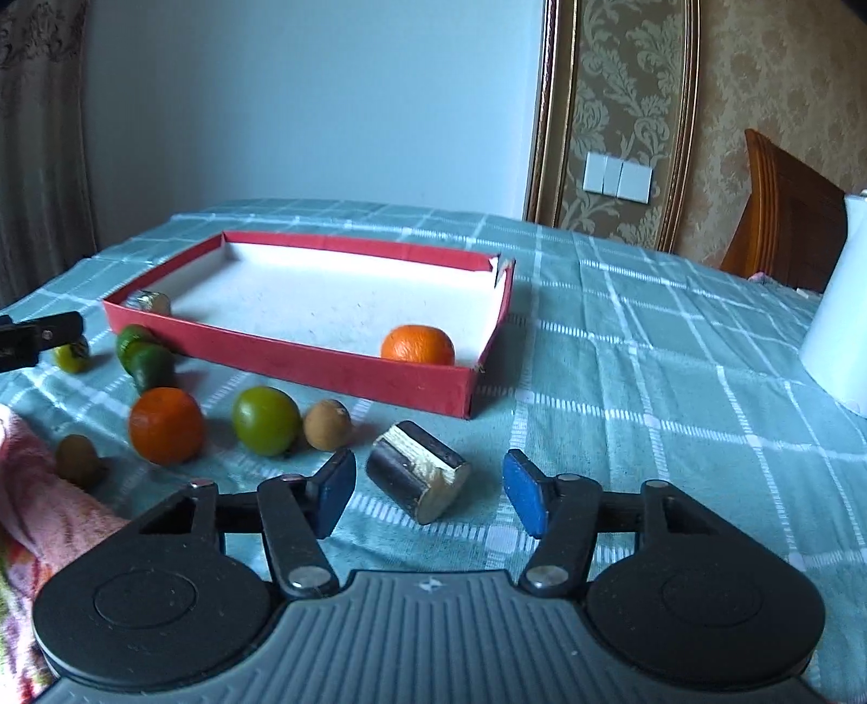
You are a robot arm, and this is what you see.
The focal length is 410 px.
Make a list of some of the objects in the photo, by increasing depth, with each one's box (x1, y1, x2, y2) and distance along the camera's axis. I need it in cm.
- black and white cylinder: [366, 421, 470, 525]; 15.6 cm
- orange fruit: [128, 387, 205, 466]; 16.6 cm
- green lime: [232, 386, 302, 457]; 18.0 cm
- brown longan fruit: [303, 399, 353, 452]; 19.0 cm
- green lime: [125, 341, 177, 394]; 21.2 cm
- orange fruit: [380, 325, 455, 366]; 22.4 cm
- green lime: [115, 324, 157, 371]; 22.8 cm
- silver metallic object: [125, 290, 171, 316]; 26.7 cm
- red and white box: [103, 231, 514, 418]; 32.5 cm
- white light switch: [583, 153, 608, 193]; 76.7 cm
- white light switch: [602, 156, 624, 196]; 76.8 cm
- white light switch: [616, 161, 652, 204]; 78.7 cm

